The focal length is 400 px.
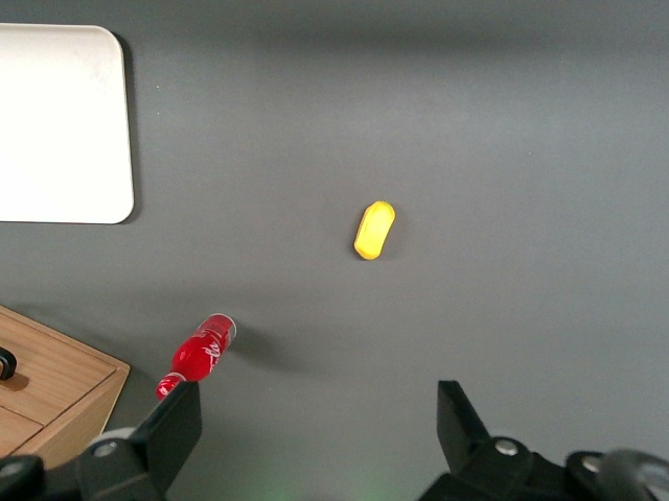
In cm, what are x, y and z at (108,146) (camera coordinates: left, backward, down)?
(33.1, -57.2, -15.0)

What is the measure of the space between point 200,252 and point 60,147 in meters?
0.246

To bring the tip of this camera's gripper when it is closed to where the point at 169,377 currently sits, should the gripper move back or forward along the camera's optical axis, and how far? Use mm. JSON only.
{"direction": "forward", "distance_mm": 300}

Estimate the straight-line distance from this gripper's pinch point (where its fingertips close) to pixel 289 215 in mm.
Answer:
454

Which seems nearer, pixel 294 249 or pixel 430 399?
pixel 294 249

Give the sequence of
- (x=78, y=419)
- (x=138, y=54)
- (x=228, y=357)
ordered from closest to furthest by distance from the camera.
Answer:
(x=78, y=419)
(x=138, y=54)
(x=228, y=357)

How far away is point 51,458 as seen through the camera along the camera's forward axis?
1.613 ft

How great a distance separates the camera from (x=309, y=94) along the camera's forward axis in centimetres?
56.0

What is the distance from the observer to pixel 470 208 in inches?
23.17

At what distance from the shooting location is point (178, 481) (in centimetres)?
68.0

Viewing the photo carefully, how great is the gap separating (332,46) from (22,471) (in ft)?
1.856

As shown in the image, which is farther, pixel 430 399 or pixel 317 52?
pixel 430 399

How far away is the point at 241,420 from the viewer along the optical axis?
65.7cm

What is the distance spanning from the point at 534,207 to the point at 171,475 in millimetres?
592

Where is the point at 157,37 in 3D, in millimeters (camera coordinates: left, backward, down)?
(249, -546, -293)

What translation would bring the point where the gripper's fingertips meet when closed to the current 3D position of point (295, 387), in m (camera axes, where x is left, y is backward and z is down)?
(0.061, -0.490, 0.167)

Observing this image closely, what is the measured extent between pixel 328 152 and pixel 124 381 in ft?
1.571

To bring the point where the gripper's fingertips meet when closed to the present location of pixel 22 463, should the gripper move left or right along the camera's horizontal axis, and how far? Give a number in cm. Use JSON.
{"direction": "left", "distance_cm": 6.9}

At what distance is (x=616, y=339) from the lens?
24.70 inches

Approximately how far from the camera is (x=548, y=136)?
569mm

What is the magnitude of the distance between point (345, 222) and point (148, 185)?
292mm

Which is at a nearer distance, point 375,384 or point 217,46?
point 217,46

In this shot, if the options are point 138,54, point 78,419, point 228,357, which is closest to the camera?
point 78,419

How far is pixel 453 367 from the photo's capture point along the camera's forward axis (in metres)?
0.637

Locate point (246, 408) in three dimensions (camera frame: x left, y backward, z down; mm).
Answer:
(152, -653, 257)

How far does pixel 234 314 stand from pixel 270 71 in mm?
360

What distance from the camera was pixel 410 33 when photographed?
544 mm
